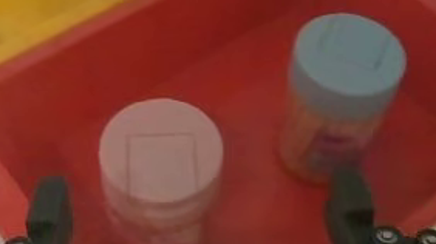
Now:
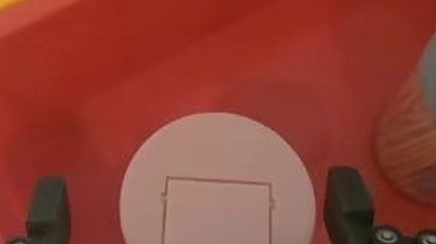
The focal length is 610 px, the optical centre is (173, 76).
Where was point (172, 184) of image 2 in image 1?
[133, 139]
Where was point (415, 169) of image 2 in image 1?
[301, 150]
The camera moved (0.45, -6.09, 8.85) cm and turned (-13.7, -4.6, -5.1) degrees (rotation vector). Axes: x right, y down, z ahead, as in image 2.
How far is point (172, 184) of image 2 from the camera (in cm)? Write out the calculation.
Match in image 1: (133, 139)
Lens distortion: small
Corrected for the turn = (133, 139) rotated by (13.7, 4.6, 5.1) degrees = (183, -9)
Parallax in y = -9 - 184 = -193 px
Pixels from centre = -9 - 76 = -85 px
Depth = (focal length * move down - pixels from centre * move ahead) / parallax = (610 * (-6.09) - (-85) * 8.85) / (-193) = (-3714.9 - (-752.25)) / (-193) = -2962.65 / (-193) = 15.4 cm
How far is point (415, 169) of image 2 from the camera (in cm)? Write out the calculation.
Match in image 1: (301, 150)
Lens distortion: small
Corrected for the turn = (301, 150) rotated by (13.7, 4.6, 5.1) degrees = (352, 17)
Parallax in y = 17 - 169 = -152 px
Pixels from centre = 17 - 76 = -59 px
Depth = (focal length * move down - pixels from centre * move ahead) / parallax = (610 * (-6.09) - (-59) * 8.85) / (-152) = (-3714.9 - (-522.15)) / (-152) = -3192.75 / (-152) = 21.0 cm
